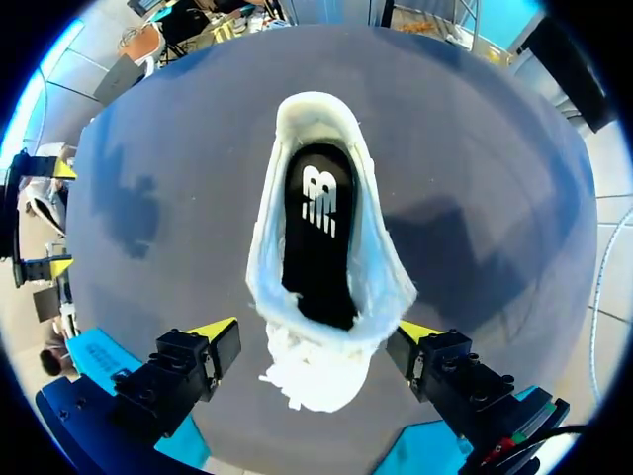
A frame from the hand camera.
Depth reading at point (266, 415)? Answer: 9.4 in
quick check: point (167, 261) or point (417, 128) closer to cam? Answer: point (417, 128)
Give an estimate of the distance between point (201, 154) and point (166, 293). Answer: 8.1 in
